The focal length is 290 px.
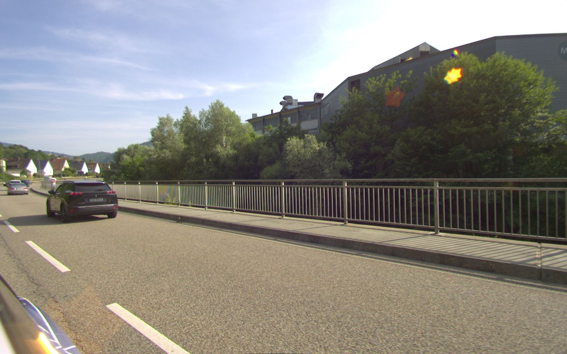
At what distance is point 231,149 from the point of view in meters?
47.5

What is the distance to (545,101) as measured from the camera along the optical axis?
23606 mm

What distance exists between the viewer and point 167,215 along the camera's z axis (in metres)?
11.4

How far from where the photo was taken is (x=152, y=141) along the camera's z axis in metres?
49.9

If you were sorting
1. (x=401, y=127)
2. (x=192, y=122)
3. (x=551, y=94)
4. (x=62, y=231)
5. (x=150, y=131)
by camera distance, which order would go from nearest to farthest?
(x=62, y=231) → (x=551, y=94) → (x=401, y=127) → (x=192, y=122) → (x=150, y=131)

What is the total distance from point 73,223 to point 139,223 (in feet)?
6.43

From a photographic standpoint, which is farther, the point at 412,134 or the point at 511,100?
the point at 511,100

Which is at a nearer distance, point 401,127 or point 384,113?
point 384,113

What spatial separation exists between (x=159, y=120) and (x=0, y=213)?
39999mm

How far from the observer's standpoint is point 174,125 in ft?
174

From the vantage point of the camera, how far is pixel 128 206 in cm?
1066

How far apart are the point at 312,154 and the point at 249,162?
15.3 m

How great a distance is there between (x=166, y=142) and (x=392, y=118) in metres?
36.3

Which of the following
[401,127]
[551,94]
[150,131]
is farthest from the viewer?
[150,131]

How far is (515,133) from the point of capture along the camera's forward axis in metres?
23.5

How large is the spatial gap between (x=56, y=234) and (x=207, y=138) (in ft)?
121

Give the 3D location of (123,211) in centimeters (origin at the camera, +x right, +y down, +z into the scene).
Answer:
(-547, 120, 1038)

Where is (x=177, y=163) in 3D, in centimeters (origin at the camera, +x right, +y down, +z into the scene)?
(-1563, -185, 4538)

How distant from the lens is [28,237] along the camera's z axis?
801cm

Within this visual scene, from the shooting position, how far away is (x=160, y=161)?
49.6 m

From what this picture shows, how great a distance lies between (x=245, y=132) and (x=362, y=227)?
920 inches

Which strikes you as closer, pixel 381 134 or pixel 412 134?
pixel 412 134

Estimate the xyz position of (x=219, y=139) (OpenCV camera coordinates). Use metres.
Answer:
(-8.35, -4.95, 41.09)
